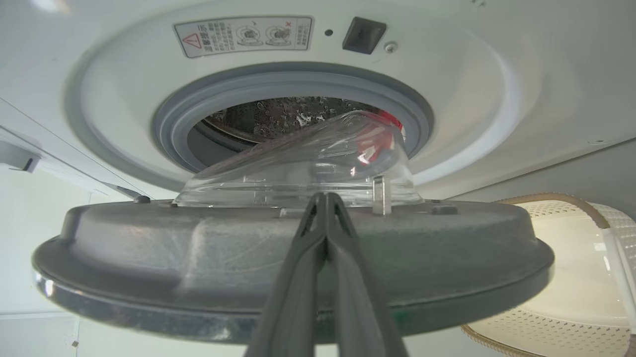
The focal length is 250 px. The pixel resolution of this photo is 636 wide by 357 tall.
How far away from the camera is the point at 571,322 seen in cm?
32.9

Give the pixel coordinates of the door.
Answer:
[198,252]

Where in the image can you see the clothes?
(380,136)

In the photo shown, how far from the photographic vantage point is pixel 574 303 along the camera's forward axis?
1.074 feet

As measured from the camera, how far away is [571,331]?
1.071ft

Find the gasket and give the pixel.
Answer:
(168, 123)

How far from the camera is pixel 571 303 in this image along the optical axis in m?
0.331

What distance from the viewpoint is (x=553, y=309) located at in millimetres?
354

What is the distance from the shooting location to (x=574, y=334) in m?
0.322

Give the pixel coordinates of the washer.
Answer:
(497,79)
